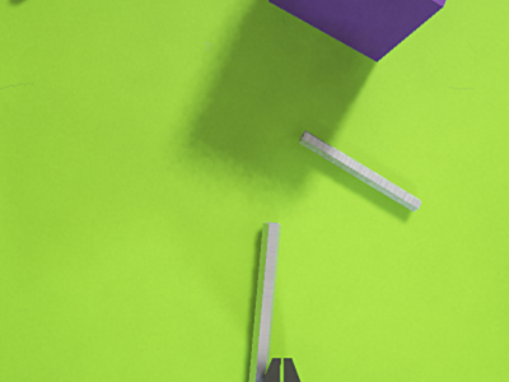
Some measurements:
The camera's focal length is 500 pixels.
Given the gripper's current pointing direction, how far ahead of the fingertips is the driver bit at pixel x=359, y=171? In m, please.
0.034
In the wrist image, what vertical offset does the driver bit at pixel x=264, y=310 have from the end effector's pointing axis? In m, please. Positive means down.
-0.021
Is the gripper going to be short of the spot at pixel x=456, y=46 even after moving 0.14 metres in the direction it points?
No.
Do we move right or left to line up with the driver bit at pixel x=359, y=171?
right
Is the spot at pixel x=354, y=163 inside 0.2 metres of the manipulator's finger tips?
Yes.
Quick one: lateral offset from the jaws to the driver bit at pixel x=264, y=310? In m, please. Positive means right.
-0.006
sideways + vertical offset from gripper axis to the spot at pixel x=456, y=46
In m, please. Use signs: + is right and down.
0.069, -0.103
